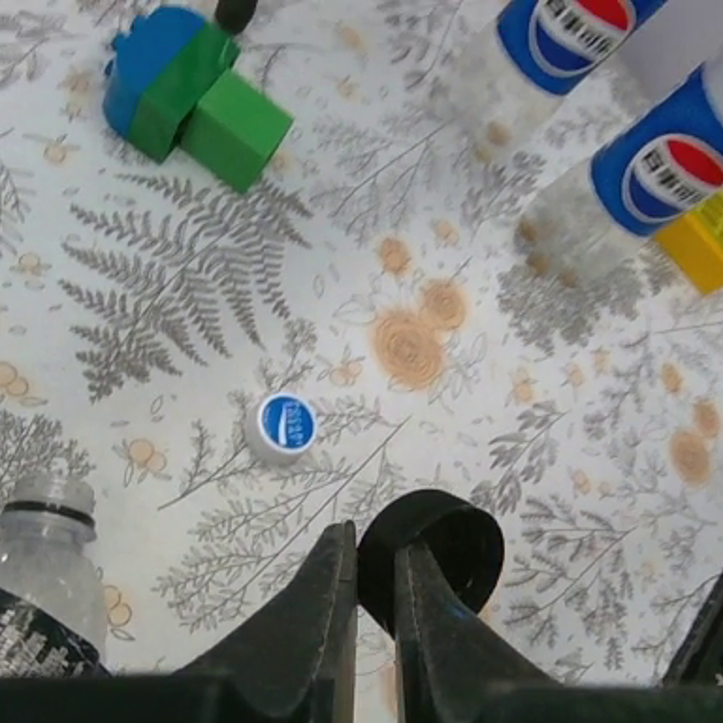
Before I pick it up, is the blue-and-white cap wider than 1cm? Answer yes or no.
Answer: Yes
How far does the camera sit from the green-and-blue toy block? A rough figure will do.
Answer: 33cm
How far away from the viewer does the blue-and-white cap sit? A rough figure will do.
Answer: 33cm
